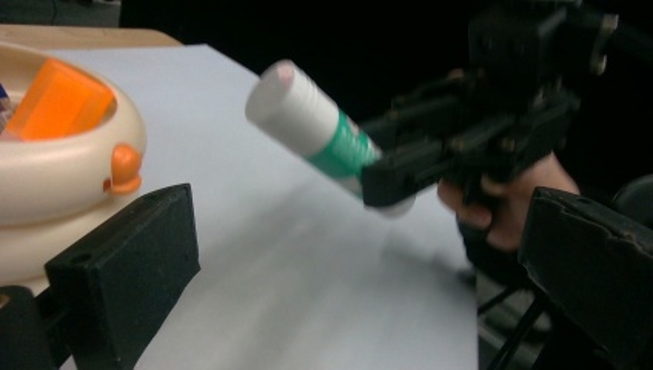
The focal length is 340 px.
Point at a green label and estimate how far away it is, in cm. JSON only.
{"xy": [350, 151], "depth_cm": 13.6}
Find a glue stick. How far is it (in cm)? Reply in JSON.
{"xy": [291, 110], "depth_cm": 11.4}
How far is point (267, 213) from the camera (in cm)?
29.2
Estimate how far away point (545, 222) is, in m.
0.078
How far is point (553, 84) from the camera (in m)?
0.178
